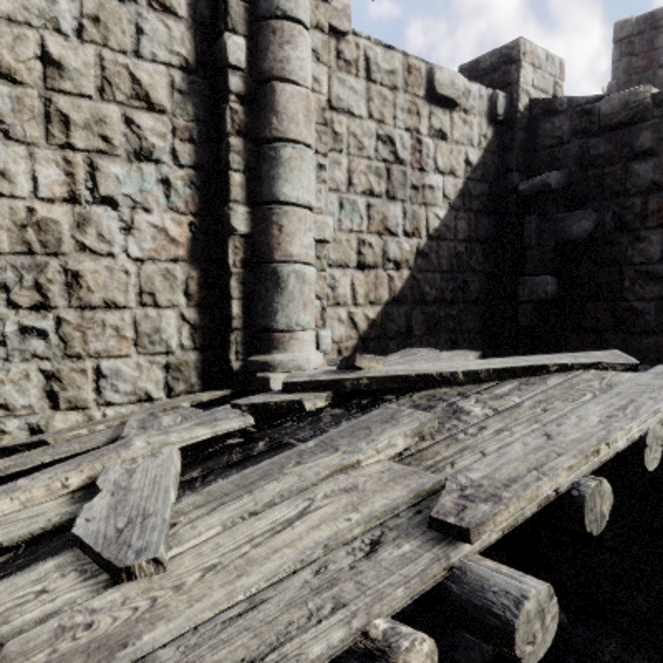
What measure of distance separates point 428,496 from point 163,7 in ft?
18.1

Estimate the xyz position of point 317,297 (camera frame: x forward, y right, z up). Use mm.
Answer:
(6535, -153, 370)

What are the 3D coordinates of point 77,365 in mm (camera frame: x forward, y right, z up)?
(5201, -2412, -358)

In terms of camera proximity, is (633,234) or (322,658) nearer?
(322,658)

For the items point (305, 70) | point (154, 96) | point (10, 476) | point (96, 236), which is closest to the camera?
point (10, 476)

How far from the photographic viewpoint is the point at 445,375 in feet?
15.3

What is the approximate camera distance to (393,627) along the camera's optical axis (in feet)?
5.58

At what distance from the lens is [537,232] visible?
8245mm

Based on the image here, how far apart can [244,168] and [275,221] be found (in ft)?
2.14

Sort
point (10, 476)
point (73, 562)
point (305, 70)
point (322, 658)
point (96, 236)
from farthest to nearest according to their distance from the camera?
1. point (305, 70)
2. point (96, 236)
3. point (10, 476)
4. point (73, 562)
5. point (322, 658)

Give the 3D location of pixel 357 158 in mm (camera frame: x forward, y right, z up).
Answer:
(7277, 359, 2195)

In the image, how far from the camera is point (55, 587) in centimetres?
221

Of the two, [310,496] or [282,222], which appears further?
[282,222]

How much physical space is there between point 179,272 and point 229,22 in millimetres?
2545

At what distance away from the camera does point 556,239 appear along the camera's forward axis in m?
8.14

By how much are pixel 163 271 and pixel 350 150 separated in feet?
9.87

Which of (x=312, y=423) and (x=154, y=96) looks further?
(x=154, y=96)

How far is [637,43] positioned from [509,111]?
6.25m

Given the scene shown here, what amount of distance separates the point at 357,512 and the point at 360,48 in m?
6.55

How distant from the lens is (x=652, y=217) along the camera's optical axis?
288 inches

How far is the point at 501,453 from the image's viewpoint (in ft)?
9.54

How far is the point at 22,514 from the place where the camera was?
3164 mm

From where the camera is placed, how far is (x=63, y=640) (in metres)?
1.86
